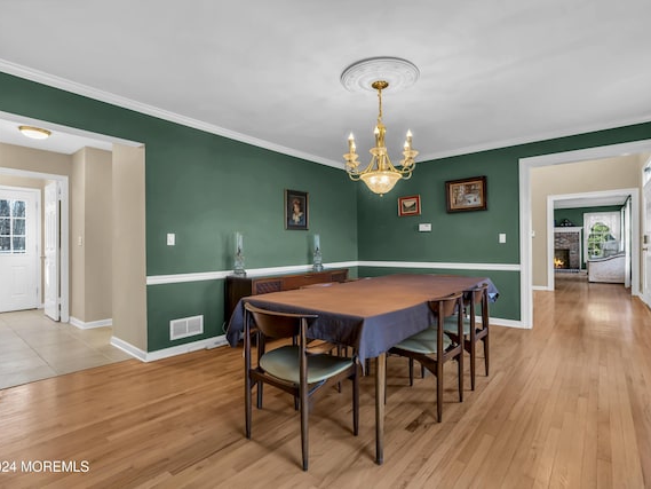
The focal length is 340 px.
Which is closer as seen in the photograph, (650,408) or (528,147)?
(650,408)

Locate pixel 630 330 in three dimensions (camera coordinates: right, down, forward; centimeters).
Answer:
(385, 108, 408)

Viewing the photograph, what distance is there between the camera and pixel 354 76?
2.63 meters

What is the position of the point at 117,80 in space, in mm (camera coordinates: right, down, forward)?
(-1703, -1343, 2853)

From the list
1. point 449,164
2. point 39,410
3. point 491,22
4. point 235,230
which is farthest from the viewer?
point 449,164

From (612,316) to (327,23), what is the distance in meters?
5.64

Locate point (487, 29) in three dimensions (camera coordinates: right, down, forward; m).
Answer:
(1.03, -1.36, 2.08)

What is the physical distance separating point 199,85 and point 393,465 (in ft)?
10.2

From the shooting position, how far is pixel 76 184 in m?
5.03

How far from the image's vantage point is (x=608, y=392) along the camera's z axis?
2.44 m

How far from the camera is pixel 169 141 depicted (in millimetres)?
3574

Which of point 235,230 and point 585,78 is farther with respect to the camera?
point 235,230

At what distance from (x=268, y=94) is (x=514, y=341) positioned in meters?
3.72

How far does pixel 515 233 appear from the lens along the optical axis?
14.6 feet

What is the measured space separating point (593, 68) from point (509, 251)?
8.11 feet

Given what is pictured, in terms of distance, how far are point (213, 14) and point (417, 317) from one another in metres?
2.18

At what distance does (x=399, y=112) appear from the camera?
346 centimetres

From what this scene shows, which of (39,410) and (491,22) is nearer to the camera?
(491,22)

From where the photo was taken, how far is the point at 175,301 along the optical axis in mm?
3593

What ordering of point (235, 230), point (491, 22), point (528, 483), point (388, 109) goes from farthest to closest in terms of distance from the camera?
point (235, 230), point (388, 109), point (491, 22), point (528, 483)

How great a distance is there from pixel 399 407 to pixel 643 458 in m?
1.32

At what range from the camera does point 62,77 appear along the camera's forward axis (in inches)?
110

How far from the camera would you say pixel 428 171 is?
5.24 meters
